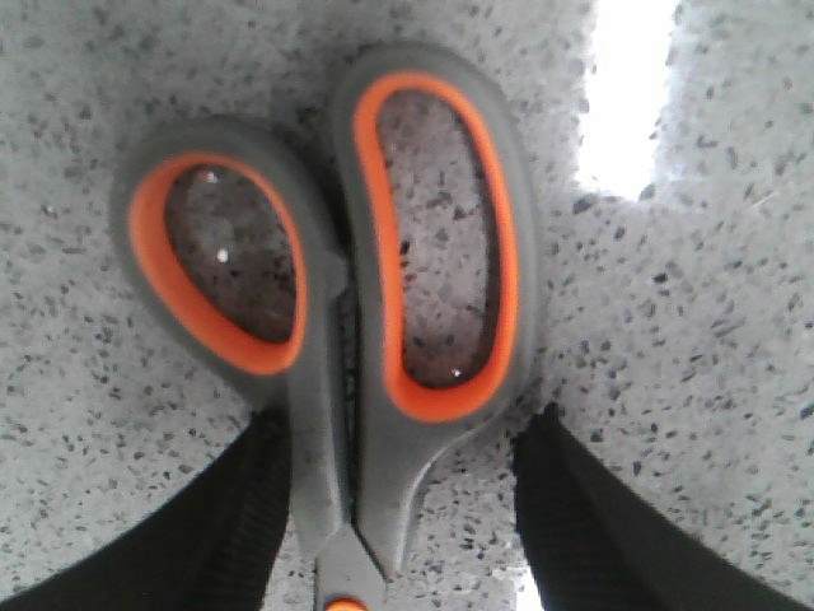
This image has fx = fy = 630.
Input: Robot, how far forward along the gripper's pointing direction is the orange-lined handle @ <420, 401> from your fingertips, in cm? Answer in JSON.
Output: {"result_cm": 0.8}
